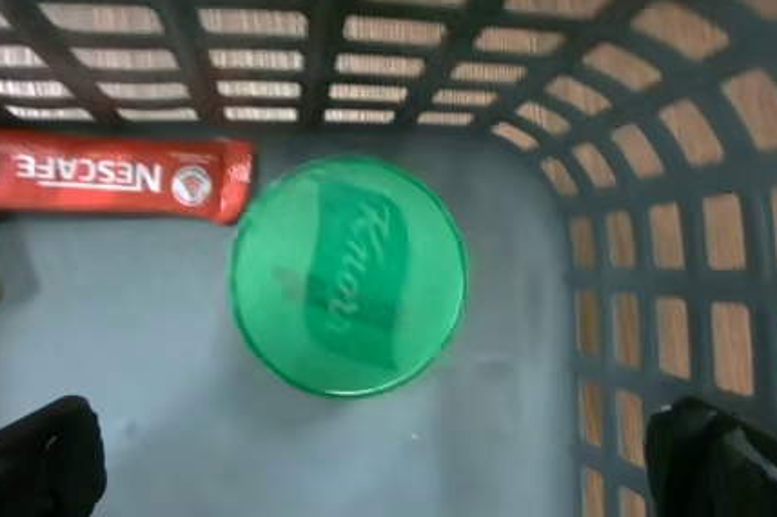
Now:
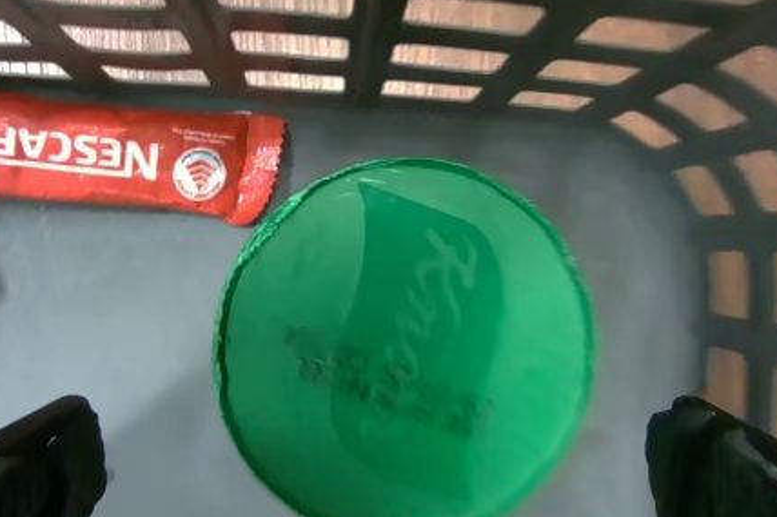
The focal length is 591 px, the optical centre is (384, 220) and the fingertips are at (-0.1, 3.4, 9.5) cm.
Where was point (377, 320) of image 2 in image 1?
[330, 260]
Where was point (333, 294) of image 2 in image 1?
[301, 245]
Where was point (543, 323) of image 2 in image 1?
[435, 256]
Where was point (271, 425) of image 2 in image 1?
[267, 329]
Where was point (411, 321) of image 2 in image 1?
[352, 259]
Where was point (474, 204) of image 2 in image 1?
[387, 184]
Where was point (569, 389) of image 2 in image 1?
[454, 298]
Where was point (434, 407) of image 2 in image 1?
[370, 312]
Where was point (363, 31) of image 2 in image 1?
[309, 78]
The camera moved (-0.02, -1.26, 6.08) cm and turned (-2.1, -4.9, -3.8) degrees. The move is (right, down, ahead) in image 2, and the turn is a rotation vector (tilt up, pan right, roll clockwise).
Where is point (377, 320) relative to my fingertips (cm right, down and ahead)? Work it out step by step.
Match in image 1: (330, 260)
Lens distortion: small
Without the rotation = (330, 260) rotated by (2.1, 4.9, 3.8) degrees = (379, 236)
Parallax in y = 236 − 320 = -84 px
Pixels from centre = 236 − 220 = 16 px
Depth = (focal length × move down − pixels from centre × move ahead) ÷ parallax = (591 × (-1.26) − 16 × 6.08) ÷ (-84) = (-744.66 − 97.28) ÷ (-84) = -841.94 ÷ (-84) = 10.0 cm
Right of the camera = (x − centre x) × depth ÷ focal length = (377 − 384) × 10.0 ÷ 591 = -0.1 cm
Down from the camera = (y − centre y) × depth ÷ focal length = (320 − 220) × 10.0 ÷ 591 = 1.7 cm
Offset = (right, down, depth) − fingertips = (-0.1, 1.7, 10.0) − (-0.1, 3.4, 9.5) = (0.0, -1.7, 0.5) cm
If I closed now, would that point be between the fingertips? maybe
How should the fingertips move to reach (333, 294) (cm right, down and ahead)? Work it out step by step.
Match in image 1: (301, 245)
Lens distortion: small
Without the rotation = (301, 245) rotated by (2.1, 4.9, 3.8) degrees = (351, 219)
Parallax in y = 219 − 294 = -75 px
Pixels from centre = 219 − 220 = -1 px
Depth = (focal length × move down − pixels from centre × move ahead) ÷ parallax = (591 × (-1.26) − (-1) × 6.08) ÷ (-75) = (-744.66 − (-6.08)) ÷ (-75) = -738.58 ÷ (-75) = 9.8 cm
Right of the camera = (x − centre x) × depth ÷ focal length = (333 − 384) × 9.8 ÷ 591 = -0.8 cm
Down from the camera = (y − centre y) × depth ÷ focal length = (294 − 220) × 9.8 ÷ 591 = 1.2 cm
Offset = (right, down, depth) − fingertips = (-0.8, 1.2, 9.8) − (-0.1, 3.4, 9.5) = (-0.7, -2.2, 0.3) cm
If I closed now, would that point be between the fingertips? maybe
